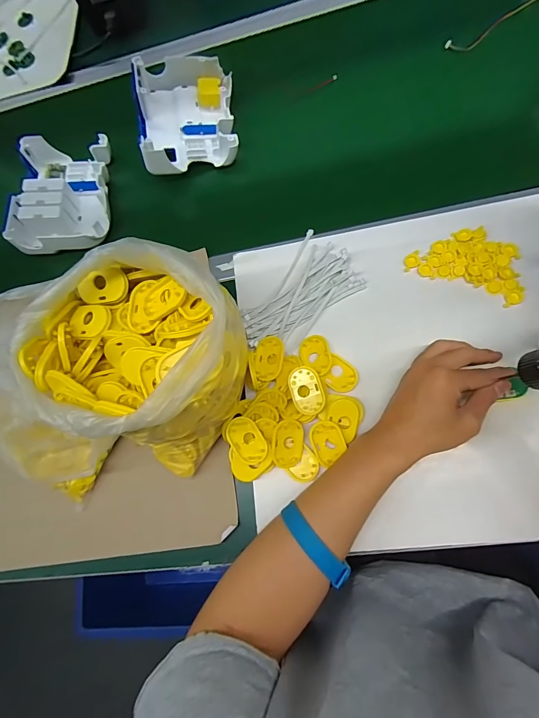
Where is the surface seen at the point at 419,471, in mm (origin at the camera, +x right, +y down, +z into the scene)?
(166, 125, 398)

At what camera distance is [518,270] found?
0.419 metres

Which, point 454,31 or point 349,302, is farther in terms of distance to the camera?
point 454,31

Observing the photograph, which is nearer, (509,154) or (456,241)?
(456,241)

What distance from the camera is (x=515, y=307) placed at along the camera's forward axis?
0.409 metres

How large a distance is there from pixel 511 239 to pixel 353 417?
0.288 meters

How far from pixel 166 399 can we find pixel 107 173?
0.468m

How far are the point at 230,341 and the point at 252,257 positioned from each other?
19.6cm

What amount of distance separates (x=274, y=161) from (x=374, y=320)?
0.333 m

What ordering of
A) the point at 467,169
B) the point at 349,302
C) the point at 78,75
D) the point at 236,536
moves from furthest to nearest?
the point at 78,75 → the point at 467,169 → the point at 349,302 → the point at 236,536

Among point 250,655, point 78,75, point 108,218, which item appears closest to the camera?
point 250,655

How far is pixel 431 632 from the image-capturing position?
0.364m

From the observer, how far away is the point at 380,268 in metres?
0.455

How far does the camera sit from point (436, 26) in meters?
0.674

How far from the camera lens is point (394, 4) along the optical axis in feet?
2.172

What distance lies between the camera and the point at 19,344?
1.086ft

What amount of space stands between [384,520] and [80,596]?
82.6 centimetres

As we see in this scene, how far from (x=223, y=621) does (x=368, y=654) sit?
0.131m

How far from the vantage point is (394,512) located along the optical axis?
390mm

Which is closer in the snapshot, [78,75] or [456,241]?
[456,241]

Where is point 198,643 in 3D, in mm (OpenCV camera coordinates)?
(-61, 242, 305)

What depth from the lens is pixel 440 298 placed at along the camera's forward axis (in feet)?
1.432

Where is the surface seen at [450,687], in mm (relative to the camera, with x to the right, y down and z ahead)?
(149, 271, 296)
